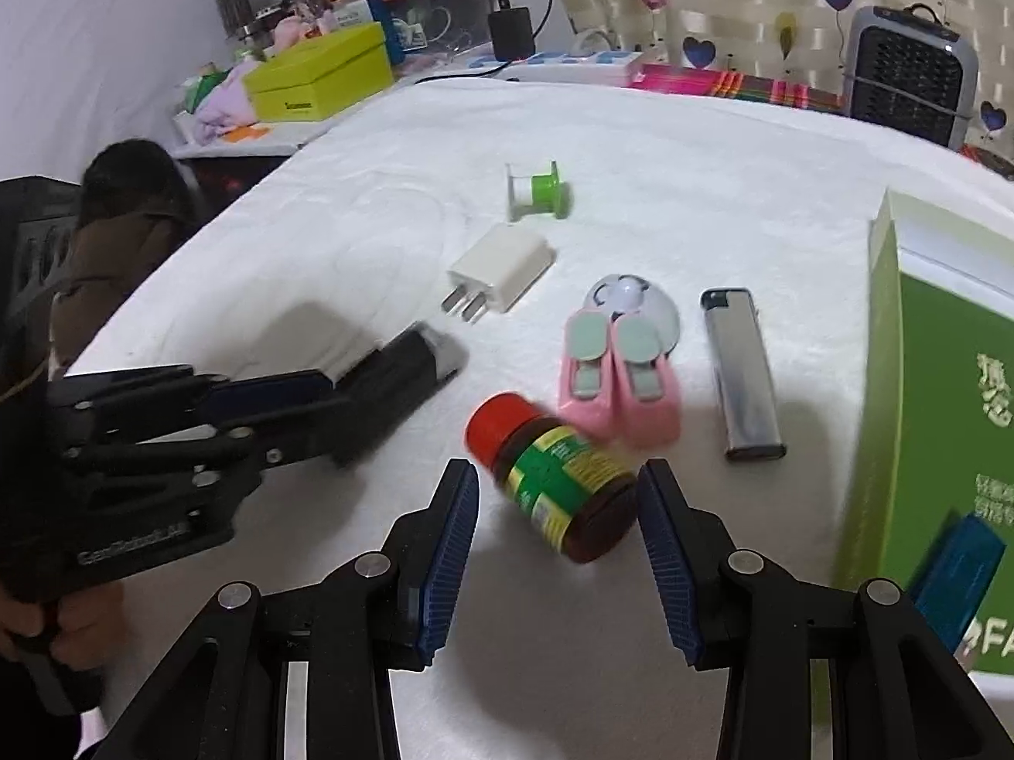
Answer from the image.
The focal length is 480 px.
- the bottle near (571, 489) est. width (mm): 27
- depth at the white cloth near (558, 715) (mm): 107
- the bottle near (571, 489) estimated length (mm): 60
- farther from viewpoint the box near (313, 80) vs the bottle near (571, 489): box
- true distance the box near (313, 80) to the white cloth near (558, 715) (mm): 713
